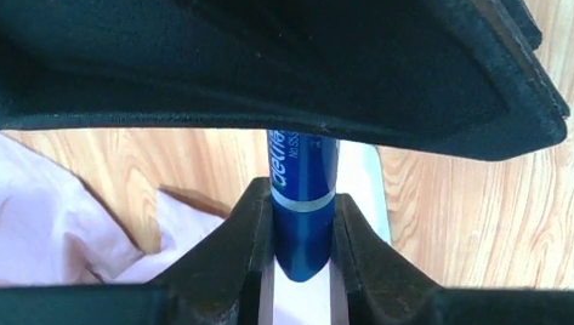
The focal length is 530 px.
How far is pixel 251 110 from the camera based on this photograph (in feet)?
0.26

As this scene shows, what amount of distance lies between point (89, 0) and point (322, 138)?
0.05 metres

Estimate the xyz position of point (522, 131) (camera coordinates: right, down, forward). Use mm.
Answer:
(34, -5, 75)

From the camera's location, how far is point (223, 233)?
4.12 inches

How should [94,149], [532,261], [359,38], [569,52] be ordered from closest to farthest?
[359,38] < [569,52] < [532,261] < [94,149]

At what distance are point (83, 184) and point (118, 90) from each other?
41.0cm

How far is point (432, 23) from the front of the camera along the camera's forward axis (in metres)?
0.06

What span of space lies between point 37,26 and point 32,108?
0.041ft

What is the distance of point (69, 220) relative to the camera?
1.467 ft

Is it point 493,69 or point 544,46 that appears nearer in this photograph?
point 493,69

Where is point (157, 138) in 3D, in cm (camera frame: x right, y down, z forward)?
(-9.4, -1.8, 38.4)

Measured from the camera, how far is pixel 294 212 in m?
0.11

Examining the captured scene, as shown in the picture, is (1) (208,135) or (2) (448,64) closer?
(2) (448,64)

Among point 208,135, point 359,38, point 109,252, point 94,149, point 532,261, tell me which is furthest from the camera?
point 109,252

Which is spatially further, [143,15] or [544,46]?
[544,46]

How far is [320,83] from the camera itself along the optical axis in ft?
0.24

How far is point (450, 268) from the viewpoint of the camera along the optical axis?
0.32m

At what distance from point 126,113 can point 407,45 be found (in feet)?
0.14

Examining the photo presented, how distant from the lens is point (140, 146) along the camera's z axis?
0.40 m

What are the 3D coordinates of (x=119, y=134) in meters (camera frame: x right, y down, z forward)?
(-0.126, -0.022, 0.401)

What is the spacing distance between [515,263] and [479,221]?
0.03 meters

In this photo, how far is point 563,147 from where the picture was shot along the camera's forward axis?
24.7cm
